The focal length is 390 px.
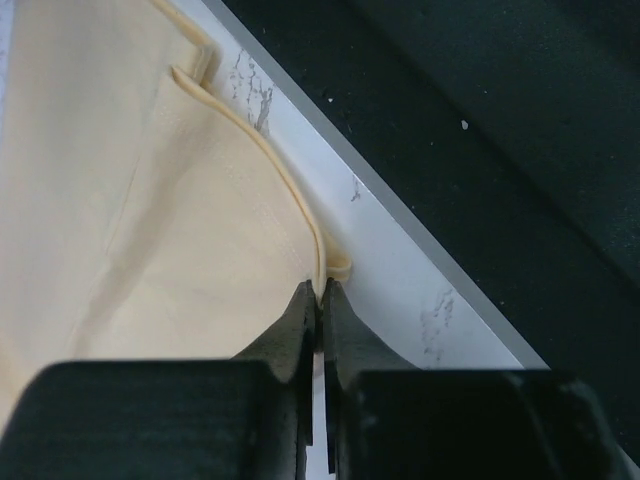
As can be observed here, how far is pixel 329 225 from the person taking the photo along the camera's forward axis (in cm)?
15.3

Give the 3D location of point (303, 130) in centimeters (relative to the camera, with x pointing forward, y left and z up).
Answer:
(15.0, 0.9, 4.3)

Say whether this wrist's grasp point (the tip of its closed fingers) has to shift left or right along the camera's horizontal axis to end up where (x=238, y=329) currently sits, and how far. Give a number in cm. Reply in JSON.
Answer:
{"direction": "left", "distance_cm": 4.0}

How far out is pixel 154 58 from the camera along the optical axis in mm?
176

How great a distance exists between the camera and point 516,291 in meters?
0.134

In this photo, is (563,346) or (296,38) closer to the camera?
(563,346)

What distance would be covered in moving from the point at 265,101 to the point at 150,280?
0.122 m

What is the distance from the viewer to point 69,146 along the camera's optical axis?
238 mm

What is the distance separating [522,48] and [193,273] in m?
0.164

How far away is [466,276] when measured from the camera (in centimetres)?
14.3

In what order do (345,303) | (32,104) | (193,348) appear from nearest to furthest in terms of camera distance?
(345,303), (193,348), (32,104)

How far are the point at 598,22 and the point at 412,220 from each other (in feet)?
0.252

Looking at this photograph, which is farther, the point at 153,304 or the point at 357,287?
the point at 153,304

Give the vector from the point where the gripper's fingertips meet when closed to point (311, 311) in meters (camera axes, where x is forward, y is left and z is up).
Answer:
(-0.037, 0.002, -0.001)

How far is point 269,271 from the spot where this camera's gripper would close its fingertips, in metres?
0.030

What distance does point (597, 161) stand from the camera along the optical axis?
0.101 m

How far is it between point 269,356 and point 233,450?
5.1 cm

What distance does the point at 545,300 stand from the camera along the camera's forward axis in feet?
0.424

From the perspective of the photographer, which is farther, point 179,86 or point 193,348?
point 193,348

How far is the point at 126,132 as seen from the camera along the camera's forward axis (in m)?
0.205

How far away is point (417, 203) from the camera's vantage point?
0.149 metres

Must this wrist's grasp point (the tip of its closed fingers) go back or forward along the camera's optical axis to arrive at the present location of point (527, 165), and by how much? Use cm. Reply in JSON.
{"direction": "back", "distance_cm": 3.9}

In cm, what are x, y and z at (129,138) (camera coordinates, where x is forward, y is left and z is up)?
(20.4, 10.3, 5.4)

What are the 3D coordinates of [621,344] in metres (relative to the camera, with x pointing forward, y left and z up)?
(0.119, -0.091, -0.032)

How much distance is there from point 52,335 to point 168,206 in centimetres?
19.7

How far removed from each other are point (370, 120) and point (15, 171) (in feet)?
0.875

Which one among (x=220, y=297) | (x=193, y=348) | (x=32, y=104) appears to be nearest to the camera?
(x=220, y=297)
